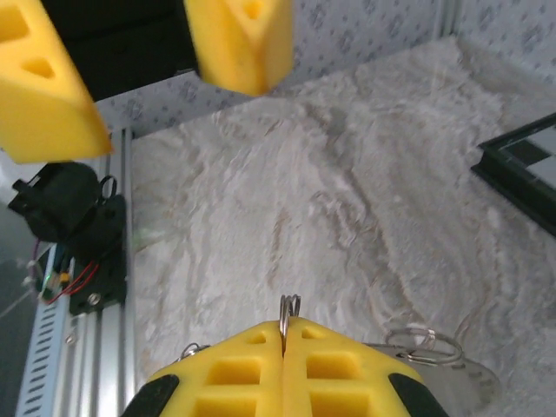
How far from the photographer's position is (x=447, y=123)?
0.54 meters

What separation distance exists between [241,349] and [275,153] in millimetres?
503

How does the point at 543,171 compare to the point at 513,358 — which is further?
the point at 543,171

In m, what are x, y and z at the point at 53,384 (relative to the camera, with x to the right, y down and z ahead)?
(-0.248, 0.193, 0.369)

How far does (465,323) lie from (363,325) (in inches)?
3.91

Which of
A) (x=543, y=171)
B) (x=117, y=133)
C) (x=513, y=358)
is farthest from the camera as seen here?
(x=117, y=133)

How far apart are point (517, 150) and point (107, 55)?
1.519 ft

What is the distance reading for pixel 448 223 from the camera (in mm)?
415

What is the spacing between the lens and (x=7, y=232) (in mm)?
547

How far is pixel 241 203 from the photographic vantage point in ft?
1.64

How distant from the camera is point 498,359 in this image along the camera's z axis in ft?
1.02

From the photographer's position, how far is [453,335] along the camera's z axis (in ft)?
1.08

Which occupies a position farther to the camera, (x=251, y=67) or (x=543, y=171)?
(x=543, y=171)

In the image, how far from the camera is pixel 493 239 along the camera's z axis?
390 mm

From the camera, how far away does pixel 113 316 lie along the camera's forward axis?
412mm

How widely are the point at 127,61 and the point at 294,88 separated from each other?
58.8 cm

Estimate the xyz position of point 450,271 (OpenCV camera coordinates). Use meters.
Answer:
(0.190, 0.069, 0.374)

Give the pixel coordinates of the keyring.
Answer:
(289, 306)
